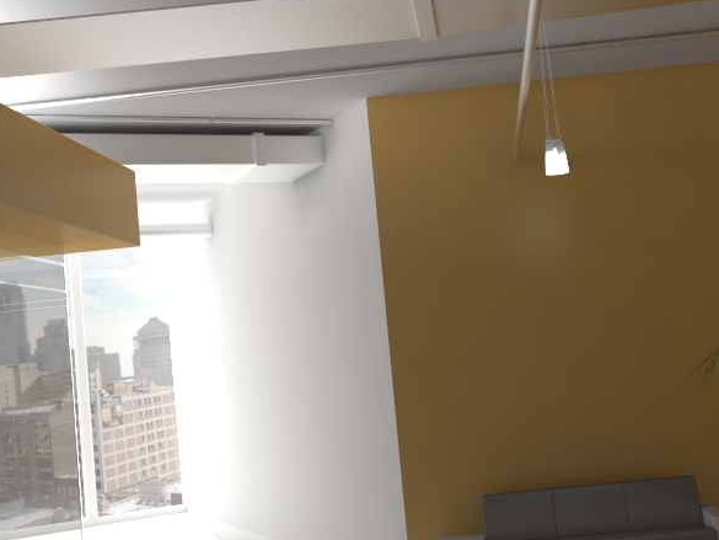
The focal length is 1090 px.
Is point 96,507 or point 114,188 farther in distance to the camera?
point 96,507

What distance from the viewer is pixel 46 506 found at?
8784 mm

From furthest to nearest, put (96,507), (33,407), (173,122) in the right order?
(96,507), (173,122), (33,407)

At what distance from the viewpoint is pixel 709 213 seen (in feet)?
32.3

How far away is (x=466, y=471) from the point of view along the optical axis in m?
9.95

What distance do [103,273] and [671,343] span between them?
33.1 ft

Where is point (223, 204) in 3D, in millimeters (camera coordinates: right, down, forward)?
(-1805, -868, 14708)

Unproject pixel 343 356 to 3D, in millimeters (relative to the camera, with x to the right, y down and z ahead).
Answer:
(-157, 875, 11137)

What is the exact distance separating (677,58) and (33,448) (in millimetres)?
6434

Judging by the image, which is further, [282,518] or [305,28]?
[282,518]

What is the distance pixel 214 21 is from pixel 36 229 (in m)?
3.06

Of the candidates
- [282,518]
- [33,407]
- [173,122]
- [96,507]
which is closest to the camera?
[33,407]

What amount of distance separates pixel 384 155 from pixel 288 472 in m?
4.45

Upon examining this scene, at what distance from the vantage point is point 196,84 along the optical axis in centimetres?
937

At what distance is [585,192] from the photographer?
10006 millimetres

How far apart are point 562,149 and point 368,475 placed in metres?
4.25

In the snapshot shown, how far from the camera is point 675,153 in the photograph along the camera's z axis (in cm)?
993

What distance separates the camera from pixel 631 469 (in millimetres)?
9772

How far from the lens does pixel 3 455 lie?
8.14 m

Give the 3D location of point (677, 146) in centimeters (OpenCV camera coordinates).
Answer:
(296, -114, 994)

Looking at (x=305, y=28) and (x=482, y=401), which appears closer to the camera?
(x=305, y=28)

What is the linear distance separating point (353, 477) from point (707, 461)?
11.5ft

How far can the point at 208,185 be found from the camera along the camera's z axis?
14272 mm
